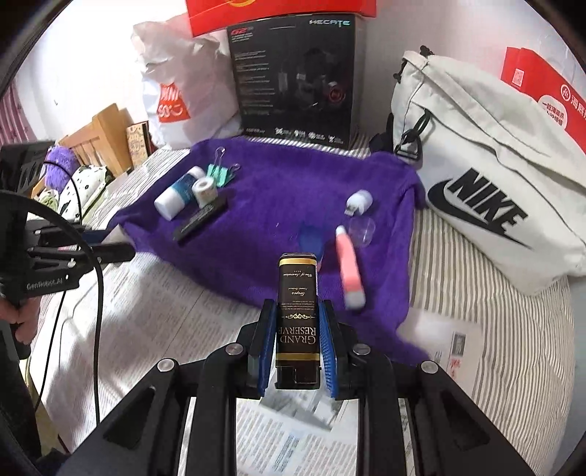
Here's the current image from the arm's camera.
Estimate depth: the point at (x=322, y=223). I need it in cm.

24.6 centimeters

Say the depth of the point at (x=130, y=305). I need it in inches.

7.8 inches

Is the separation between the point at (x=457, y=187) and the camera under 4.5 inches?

no

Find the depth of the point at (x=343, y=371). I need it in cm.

7.1 centimeters

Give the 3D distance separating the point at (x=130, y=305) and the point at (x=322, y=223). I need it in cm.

24.1 centimeters

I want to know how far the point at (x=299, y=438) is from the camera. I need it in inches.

5.0 inches

